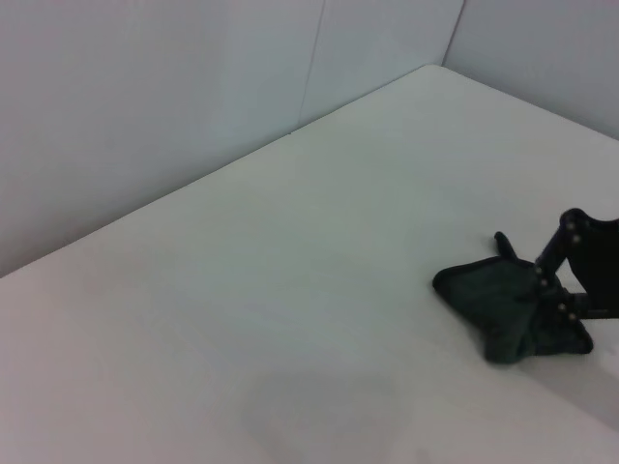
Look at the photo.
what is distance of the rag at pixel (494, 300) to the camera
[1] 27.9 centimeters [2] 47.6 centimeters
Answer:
2
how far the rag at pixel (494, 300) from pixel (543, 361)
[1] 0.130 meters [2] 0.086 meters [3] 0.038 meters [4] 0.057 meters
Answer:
4
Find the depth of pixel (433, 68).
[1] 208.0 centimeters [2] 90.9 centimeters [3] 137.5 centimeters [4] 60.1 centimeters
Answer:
2
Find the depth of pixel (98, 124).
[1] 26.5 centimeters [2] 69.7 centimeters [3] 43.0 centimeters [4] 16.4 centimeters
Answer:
3
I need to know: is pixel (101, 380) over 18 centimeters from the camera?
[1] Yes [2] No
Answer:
1
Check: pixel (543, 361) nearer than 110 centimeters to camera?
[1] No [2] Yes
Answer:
2
